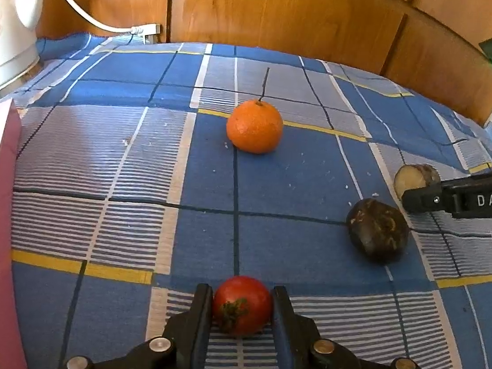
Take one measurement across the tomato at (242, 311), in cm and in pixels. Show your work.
Physical size ~ 2.7 cm
Edge pixels: (242, 275), (242, 337)
Size in pixels = 337 - 275 = 62 px
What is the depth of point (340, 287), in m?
0.140
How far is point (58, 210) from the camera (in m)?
0.139
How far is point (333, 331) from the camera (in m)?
0.124
